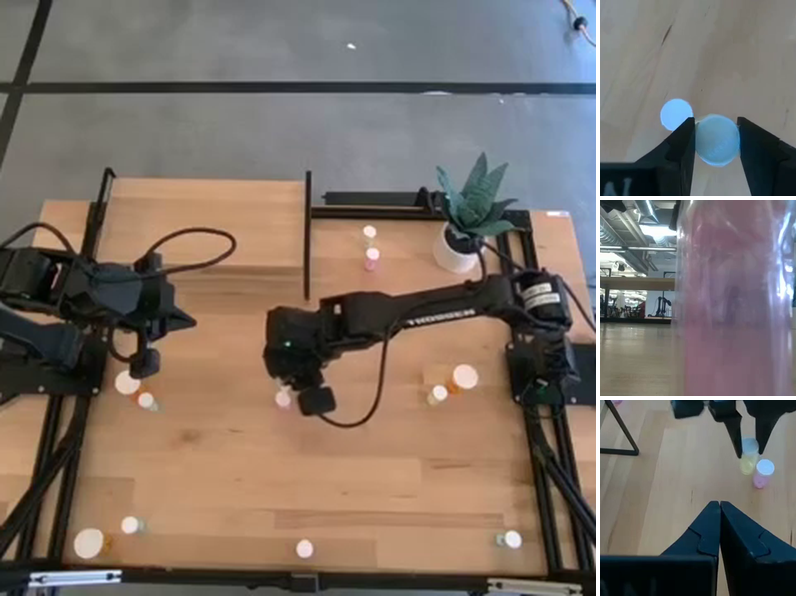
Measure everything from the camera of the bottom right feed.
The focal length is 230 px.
Prompt: Checking: how far is the pink bottle at (762, 472) from my camera right now?
Response: 334 mm

Prompt: What width must the gripper clear to close on the yellowish medicine bottle at (748, 460)?
Response: 26 mm

